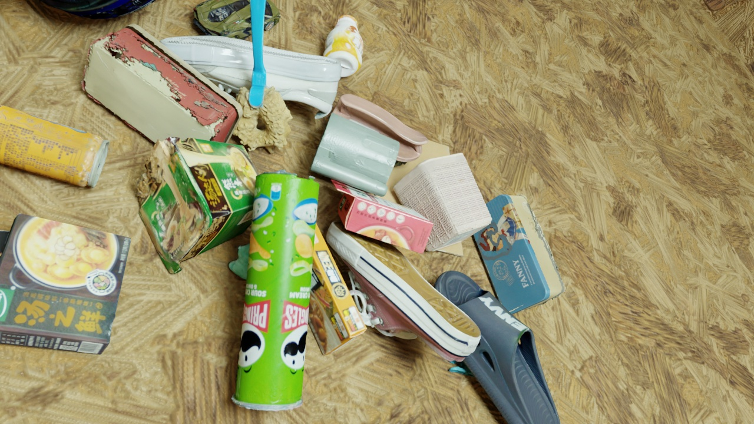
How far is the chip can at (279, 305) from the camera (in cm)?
56.2
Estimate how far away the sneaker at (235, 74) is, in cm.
74.3
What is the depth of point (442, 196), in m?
0.734
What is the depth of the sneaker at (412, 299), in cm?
66.1
